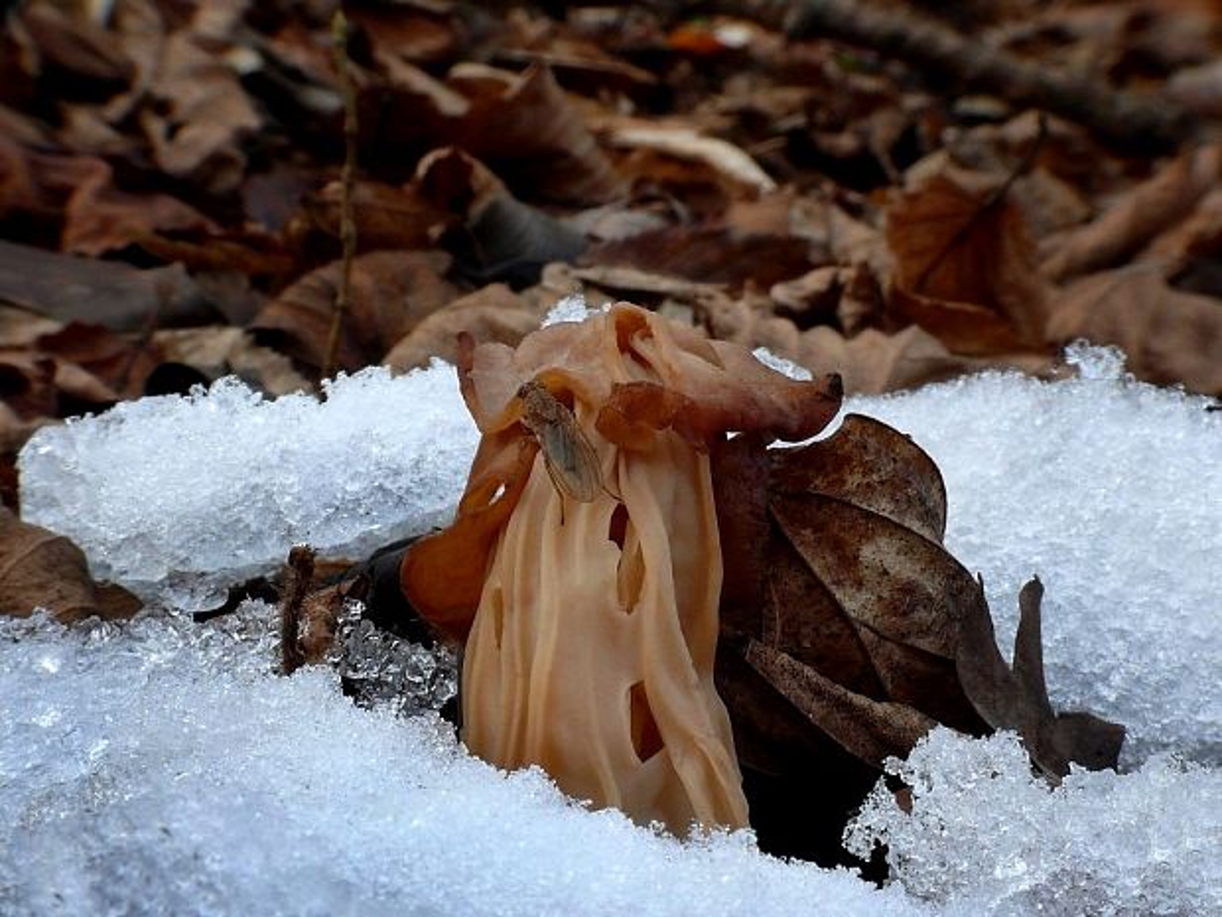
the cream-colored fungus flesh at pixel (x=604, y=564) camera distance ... 6 inches
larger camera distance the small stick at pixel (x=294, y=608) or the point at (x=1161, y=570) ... the point at (x=1161, y=570)
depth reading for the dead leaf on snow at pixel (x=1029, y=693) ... 7 inches
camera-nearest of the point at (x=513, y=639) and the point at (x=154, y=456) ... the point at (x=513, y=639)
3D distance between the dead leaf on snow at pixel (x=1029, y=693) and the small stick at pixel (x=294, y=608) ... 2 inches
